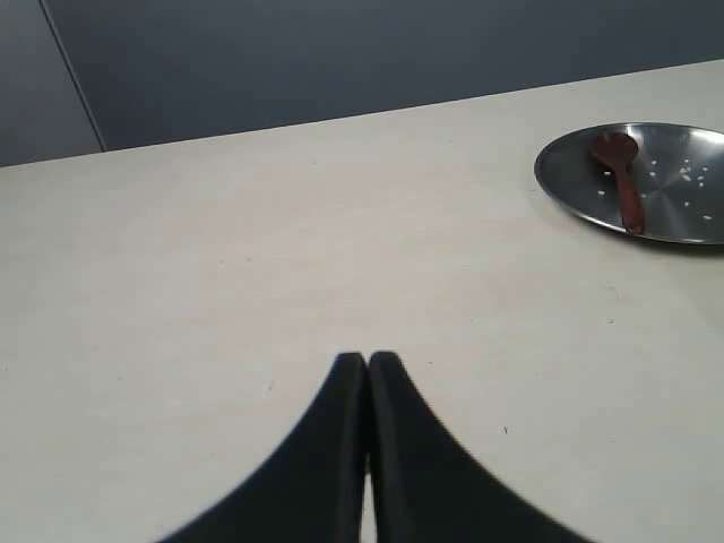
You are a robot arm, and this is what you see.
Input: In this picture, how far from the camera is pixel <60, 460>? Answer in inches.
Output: The camera is 12.1 in from pixel <60, 460>.
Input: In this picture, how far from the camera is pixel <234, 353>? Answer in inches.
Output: The camera is 14.2 in from pixel <234, 353>.
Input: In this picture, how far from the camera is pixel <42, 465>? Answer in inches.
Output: The camera is 12.1 in from pixel <42, 465>.
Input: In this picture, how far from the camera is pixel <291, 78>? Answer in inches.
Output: The camera is 33.8 in from pixel <291, 78>.
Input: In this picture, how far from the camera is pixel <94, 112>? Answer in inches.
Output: The camera is 33.7 in from pixel <94, 112>.
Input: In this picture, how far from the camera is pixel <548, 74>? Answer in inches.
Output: The camera is 36.0 in from pixel <548, 74>.
